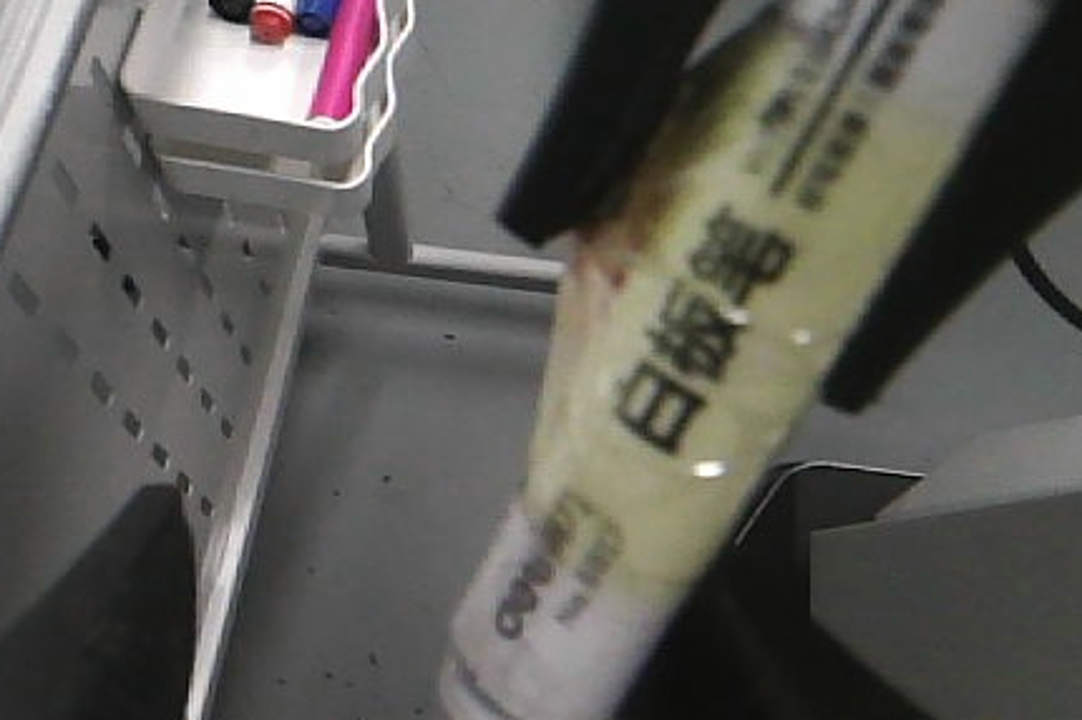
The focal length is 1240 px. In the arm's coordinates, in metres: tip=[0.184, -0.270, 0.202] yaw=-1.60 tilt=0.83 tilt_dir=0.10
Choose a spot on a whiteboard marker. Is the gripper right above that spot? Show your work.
Whiteboard marker: at (610, 577)
Going straight down, the gripper lands at: (421, 610)
Offset right in the picture ≈ 0.019 m
Offset up in the picture ≈ 0.001 m
Picture right, in the arm's axes = (cos(yaw), sin(yaw)) = (cos(-1.60), sin(-1.60)) = (-0.029, -1.000)
Picture up, in the arm's axes = (-sin(yaw), cos(yaw)) = (1.000, -0.029)
Move = offset right × picture right + offset up × picture up = 0.019 × (-0.029, -1.000) + 0.001 × (1.000, -0.029) = (0.000, -0.019) m
New position = tip + move = (0.184, -0.270) + (0.000, -0.019) = (0.184, -0.289) m
Distance to move = √(0.000² + (-0.019)²) = 0.019 m
Lined up (within 0.02 m)? 0.019 < 0.02, so yes
